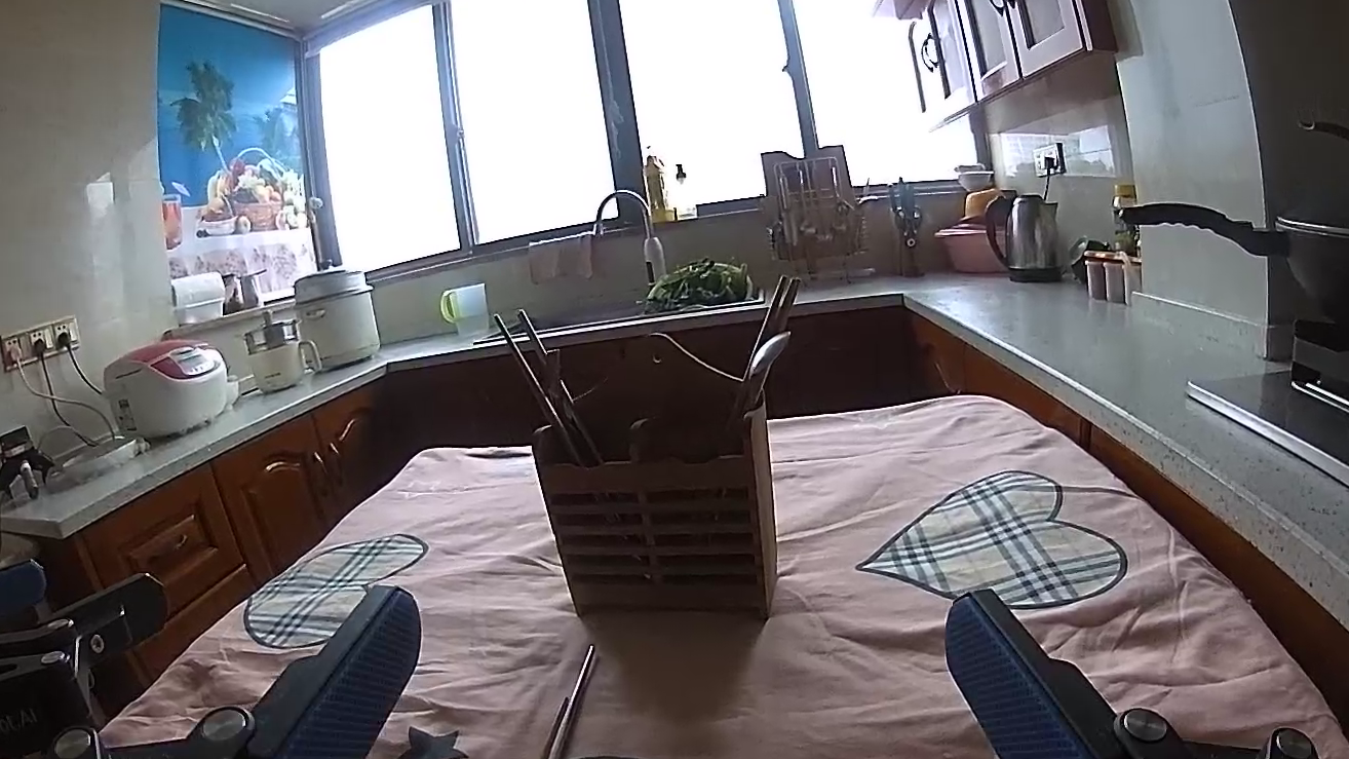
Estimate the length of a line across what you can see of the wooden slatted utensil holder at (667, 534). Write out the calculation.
True span ≈ 15.1 cm
Edge pixels: (553, 531), (773, 510)
Span in pixels = √((773 - 553)² + (531 - 510)²) = 221 px
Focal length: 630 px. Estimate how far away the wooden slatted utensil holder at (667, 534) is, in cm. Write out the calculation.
Distance from the camera = focal length × true span / span in pixels = 630 × 15.1 / 221 = 43.0 cm
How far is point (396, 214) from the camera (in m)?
2.36
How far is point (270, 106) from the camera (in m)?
1.98
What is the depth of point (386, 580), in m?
0.51
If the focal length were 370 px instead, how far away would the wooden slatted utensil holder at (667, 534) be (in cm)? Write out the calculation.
Distance from the camera = focal length × true span / span in pixels = 370 × 15.1 / 221 = 25.3 cm
